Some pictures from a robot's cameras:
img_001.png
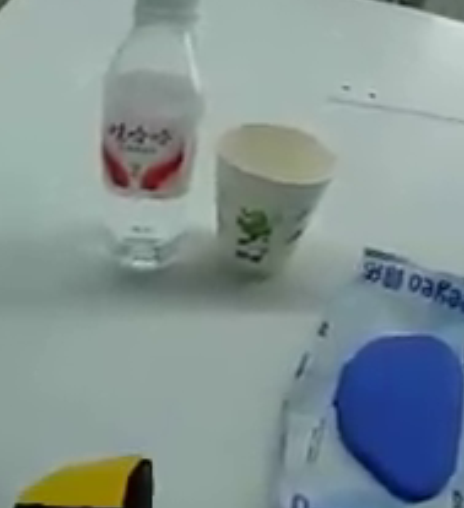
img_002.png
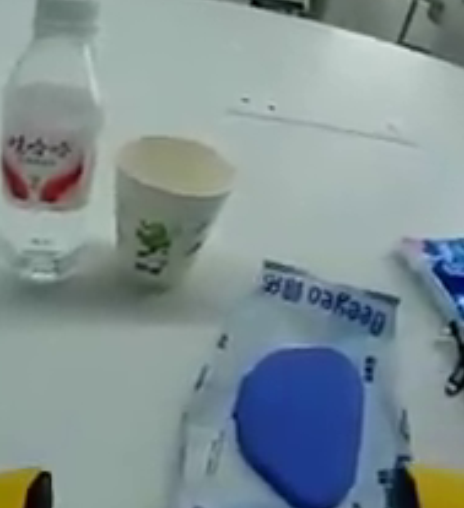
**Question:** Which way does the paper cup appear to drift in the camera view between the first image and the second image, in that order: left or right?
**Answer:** left

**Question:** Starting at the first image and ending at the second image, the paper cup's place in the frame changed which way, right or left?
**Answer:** left

